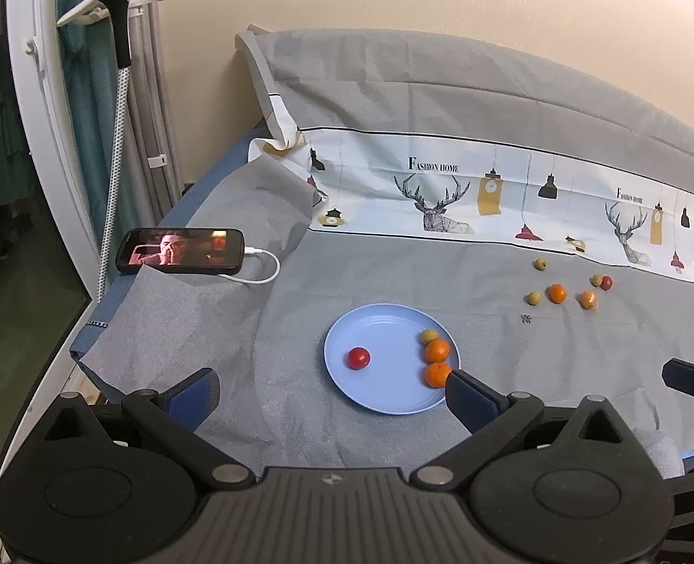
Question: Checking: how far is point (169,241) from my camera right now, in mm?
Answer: 399 millimeters, roughly.

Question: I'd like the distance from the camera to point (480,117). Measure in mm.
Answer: Depth: 709 millimeters.

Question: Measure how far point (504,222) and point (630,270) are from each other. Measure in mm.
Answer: It's about 400 millimeters.

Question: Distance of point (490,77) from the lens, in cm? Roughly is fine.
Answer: I'd estimate 66 centimeters.

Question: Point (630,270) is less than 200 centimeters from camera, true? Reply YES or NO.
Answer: YES

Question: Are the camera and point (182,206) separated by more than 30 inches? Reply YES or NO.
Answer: NO

